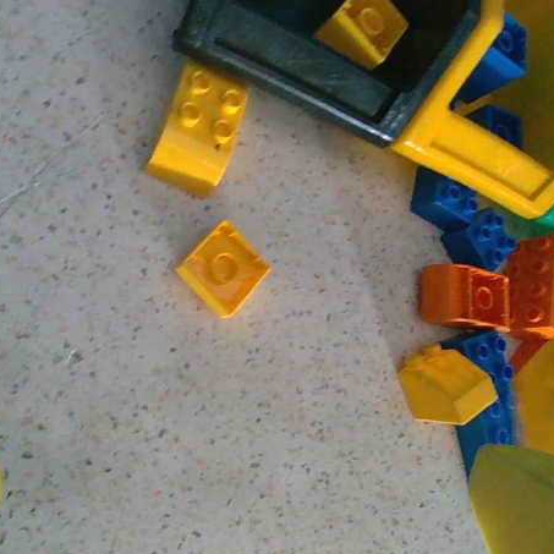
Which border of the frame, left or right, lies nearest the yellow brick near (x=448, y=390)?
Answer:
right
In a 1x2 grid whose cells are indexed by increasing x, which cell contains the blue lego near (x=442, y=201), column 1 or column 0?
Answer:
column 1
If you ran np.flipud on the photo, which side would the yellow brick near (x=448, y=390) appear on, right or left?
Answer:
right
